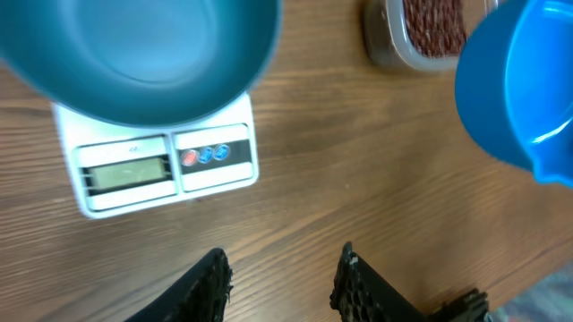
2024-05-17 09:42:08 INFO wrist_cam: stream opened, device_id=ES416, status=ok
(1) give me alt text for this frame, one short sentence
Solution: A wrist camera looks down at a wooden table with kitchen items and a black gripper at the bottom edge.
(2) Tell me how far into the scene the scale at column 161, row 170 sits, measured from the camera. In cm, please.
Solution: approx. 25.2 cm
(3) Find the distance between the bowl at column 134, row 54 and the camera. In cm, please.
Solution: approx. 22.0 cm
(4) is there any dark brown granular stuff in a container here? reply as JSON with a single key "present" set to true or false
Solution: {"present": true}
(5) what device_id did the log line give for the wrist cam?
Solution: ES416
(6) the depth at point column 69, row 138? In cm, please.
Solution: approx. 22.0 cm
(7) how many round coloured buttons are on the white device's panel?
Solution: There are three round coloured buttons on the panel.
